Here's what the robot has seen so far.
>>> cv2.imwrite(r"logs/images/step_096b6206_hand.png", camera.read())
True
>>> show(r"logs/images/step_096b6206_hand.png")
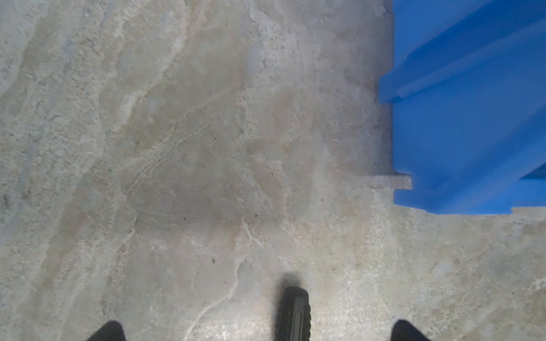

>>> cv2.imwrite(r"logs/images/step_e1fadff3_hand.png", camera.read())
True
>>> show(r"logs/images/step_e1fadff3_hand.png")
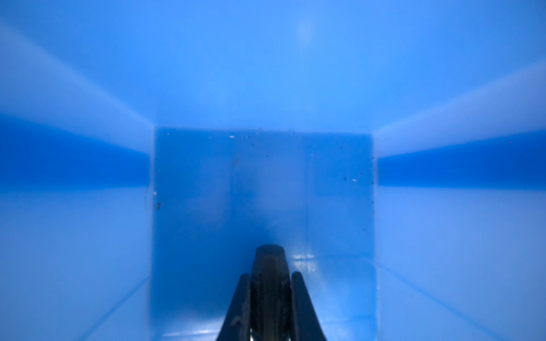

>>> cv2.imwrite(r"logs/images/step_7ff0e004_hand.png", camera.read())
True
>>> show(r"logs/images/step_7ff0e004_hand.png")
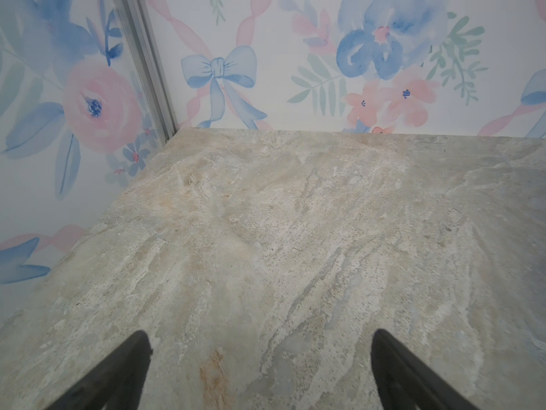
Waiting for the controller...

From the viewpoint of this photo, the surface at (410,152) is 14.9in away.
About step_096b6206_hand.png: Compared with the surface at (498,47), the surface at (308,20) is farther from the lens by 3.1in.
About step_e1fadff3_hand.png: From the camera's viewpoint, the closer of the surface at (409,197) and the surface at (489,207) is the surface at (489,207).
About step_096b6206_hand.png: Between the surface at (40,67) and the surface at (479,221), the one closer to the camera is the surface at (40,67).
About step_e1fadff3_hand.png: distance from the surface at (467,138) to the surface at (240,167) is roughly 3.8in
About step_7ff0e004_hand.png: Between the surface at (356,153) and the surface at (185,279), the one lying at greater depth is the surface at (356,153).
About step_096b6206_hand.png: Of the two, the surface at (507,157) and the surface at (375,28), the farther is the surface at (375,28).
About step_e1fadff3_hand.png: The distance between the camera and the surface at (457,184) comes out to 2.8in.
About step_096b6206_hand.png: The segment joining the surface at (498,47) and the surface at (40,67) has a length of 8.4in.
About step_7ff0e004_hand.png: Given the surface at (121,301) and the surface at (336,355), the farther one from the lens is the surface at (121,301).
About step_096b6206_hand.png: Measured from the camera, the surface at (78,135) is 6.0in away.
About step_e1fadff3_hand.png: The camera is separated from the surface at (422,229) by 3.4in.
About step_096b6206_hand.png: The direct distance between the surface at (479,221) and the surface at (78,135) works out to 10.4in.
